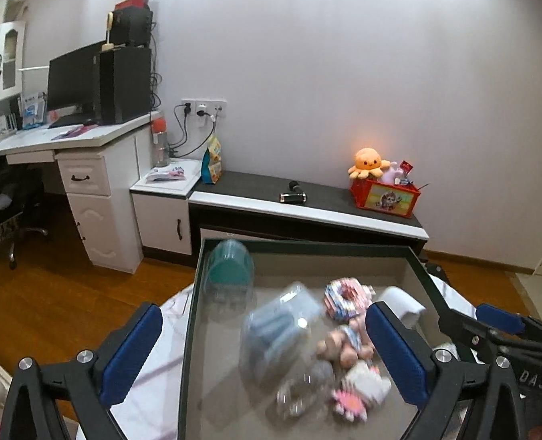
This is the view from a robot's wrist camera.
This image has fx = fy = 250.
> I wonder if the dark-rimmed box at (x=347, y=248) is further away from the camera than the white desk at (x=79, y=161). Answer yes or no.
no
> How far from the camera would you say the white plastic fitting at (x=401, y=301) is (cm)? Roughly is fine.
23 cm
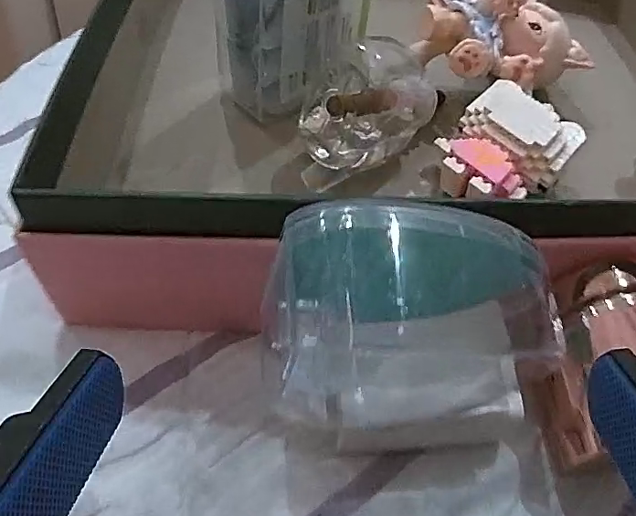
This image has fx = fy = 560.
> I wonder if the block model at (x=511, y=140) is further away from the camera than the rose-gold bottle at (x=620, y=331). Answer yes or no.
yes
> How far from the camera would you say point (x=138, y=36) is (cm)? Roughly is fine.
22 cm
